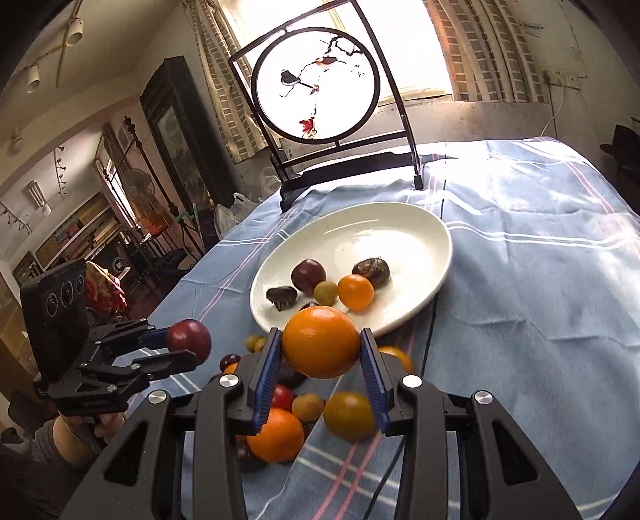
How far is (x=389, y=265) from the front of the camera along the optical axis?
0.292 m

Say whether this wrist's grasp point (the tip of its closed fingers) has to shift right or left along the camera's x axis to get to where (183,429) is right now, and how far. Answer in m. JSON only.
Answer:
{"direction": "left", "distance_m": 0.048}

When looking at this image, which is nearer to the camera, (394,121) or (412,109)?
(412,109)

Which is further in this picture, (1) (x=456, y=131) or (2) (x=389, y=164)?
(1) (x=456, y=131)

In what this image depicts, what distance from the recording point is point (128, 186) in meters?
1.752

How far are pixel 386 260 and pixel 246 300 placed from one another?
0.212 meters

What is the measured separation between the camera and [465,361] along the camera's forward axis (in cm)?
16.8

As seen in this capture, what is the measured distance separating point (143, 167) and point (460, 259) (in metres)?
2.592

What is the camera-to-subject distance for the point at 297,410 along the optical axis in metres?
0.178

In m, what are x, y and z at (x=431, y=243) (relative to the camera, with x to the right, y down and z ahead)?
(0.131, -0.034, 0.273)

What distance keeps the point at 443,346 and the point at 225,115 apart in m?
1.433

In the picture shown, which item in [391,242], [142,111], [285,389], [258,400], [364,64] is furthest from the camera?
[142,111]

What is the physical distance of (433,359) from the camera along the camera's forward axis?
182 mm

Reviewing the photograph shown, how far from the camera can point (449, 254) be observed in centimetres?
22.5

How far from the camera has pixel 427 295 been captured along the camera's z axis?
198mm

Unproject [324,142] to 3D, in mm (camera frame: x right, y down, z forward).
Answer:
(7, -309, 528)

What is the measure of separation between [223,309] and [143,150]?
225.0cm

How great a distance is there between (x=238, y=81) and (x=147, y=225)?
287.7 centimetres

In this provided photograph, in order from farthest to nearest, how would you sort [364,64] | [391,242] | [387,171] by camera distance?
1. [387,171]
2. [364,64]
3. [391,242]

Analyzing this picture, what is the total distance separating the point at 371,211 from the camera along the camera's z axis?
371mm

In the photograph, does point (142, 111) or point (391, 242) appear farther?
point (142, 111)

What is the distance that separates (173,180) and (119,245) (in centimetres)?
275.8

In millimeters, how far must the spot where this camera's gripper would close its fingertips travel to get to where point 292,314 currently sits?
165

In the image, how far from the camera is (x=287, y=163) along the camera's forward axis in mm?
605

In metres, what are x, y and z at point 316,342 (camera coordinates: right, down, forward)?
(-0.002, 0.032, 0.109)

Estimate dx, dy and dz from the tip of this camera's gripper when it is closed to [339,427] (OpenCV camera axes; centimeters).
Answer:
(1.1, 7.2, 1.9)

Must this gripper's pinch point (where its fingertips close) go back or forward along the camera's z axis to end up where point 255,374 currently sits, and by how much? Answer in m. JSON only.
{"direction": "back", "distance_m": 0.045}
